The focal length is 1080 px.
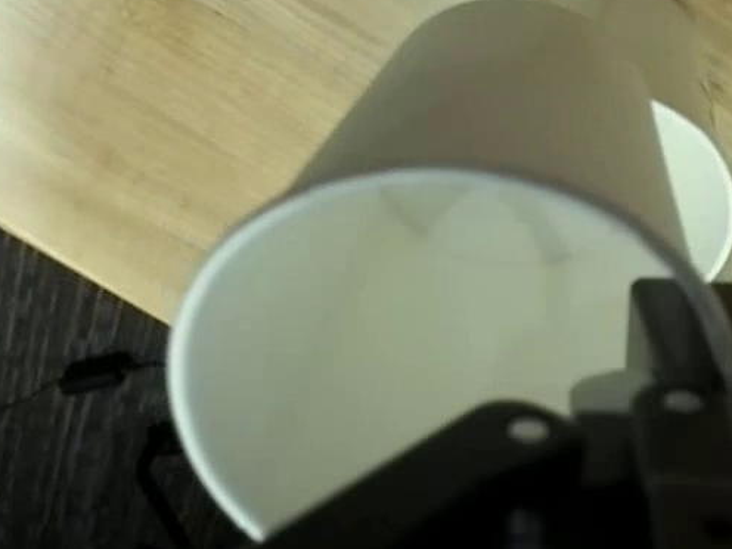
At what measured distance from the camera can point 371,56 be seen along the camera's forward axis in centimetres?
37.0

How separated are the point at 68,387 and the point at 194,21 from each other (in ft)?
5.87

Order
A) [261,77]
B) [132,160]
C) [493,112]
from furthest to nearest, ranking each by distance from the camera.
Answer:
[132,160] > [261,77] > [493,112]

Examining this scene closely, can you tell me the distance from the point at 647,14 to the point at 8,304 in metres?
1.83

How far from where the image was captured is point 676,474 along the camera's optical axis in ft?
0.35

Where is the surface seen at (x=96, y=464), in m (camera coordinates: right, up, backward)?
(-0.518, -0.369, -2.212)

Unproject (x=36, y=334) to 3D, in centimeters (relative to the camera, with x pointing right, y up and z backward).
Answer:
(-57.9, -10.4, -202.0)

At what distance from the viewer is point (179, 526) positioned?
2.10 metres

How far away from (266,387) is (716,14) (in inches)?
8.55

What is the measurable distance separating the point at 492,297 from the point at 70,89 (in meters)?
0.24

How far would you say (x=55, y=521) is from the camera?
2.38 meters

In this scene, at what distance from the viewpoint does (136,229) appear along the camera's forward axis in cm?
45.2

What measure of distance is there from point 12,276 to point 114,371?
0.24 m

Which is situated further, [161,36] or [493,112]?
[161,36]

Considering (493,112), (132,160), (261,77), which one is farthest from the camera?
(132,160)

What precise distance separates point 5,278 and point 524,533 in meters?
1.94

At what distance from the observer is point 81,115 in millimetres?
422

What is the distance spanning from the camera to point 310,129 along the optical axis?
396mm

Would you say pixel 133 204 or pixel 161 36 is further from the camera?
pixel 133 204

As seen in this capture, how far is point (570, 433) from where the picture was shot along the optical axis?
117 mm

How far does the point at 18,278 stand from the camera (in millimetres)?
1940

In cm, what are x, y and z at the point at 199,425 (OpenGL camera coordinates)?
(-2.3, -2.2, -16.0)

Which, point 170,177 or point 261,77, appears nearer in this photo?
point 261,77
